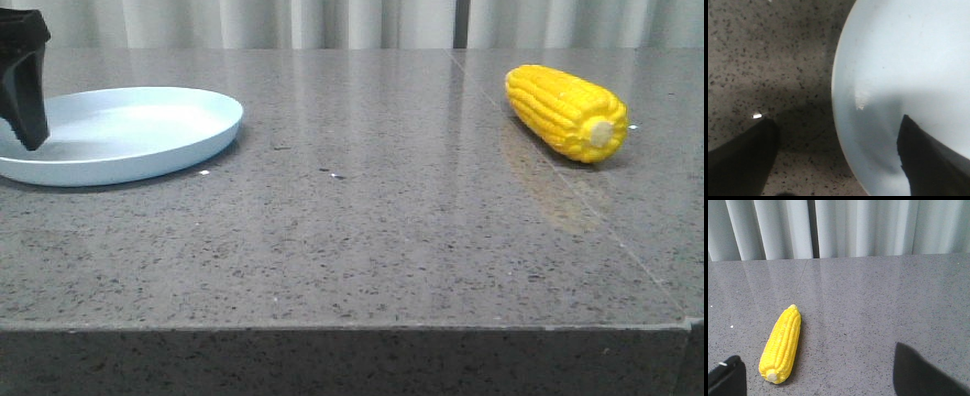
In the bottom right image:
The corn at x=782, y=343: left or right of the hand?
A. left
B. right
A

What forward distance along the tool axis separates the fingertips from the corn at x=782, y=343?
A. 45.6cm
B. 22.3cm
B

